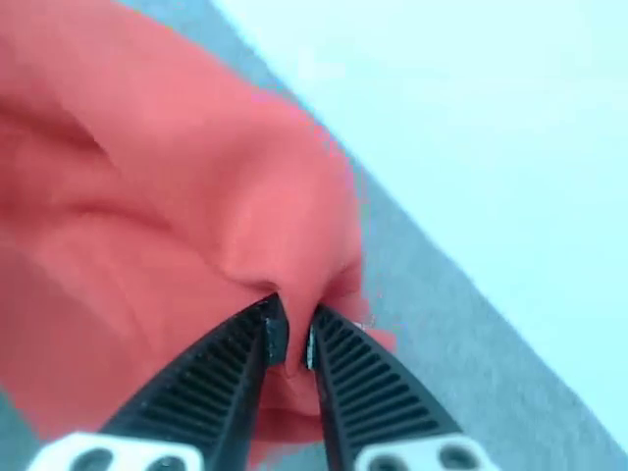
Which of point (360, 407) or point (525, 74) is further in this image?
point (525, 74)

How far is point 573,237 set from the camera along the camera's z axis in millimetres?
432

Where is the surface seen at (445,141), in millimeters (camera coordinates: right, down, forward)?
(124, -95, 448)

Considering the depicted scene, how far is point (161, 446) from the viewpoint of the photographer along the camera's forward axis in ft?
0.240

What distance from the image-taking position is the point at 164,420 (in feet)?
0.270

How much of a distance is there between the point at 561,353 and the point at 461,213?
0.680 feet

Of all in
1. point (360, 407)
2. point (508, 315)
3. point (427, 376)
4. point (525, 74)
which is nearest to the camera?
point (360, 407)

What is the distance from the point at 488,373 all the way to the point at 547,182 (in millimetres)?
214

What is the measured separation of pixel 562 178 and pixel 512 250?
100mm

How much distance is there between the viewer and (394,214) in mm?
509

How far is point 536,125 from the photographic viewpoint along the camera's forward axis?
391 millimetres

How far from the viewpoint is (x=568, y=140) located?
384 mm

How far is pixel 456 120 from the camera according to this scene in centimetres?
42.9

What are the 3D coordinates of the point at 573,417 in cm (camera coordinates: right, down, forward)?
(29.3, 21.3, 52.0)

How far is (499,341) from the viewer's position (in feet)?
1.672

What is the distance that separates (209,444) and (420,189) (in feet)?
1.469
